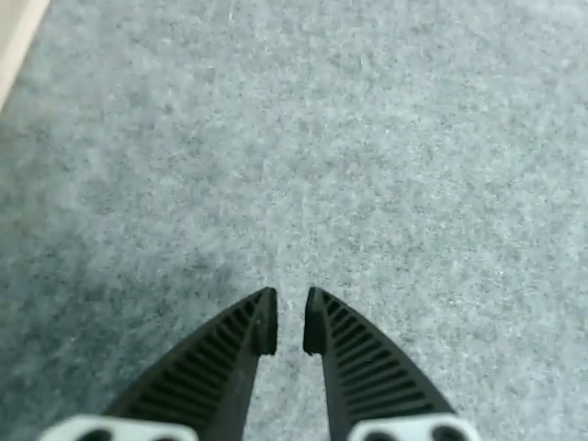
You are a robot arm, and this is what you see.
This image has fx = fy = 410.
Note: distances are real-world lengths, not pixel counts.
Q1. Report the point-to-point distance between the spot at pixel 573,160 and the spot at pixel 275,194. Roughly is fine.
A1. 7 inches

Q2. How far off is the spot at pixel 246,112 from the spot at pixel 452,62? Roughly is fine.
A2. 5 inches

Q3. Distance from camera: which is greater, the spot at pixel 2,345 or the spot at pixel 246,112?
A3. the spot at pixel 246,112

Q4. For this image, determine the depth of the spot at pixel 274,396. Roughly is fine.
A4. 6 inches

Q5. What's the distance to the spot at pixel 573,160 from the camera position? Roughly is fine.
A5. 9 inches

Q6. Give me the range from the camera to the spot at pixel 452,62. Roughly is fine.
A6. 9 inches

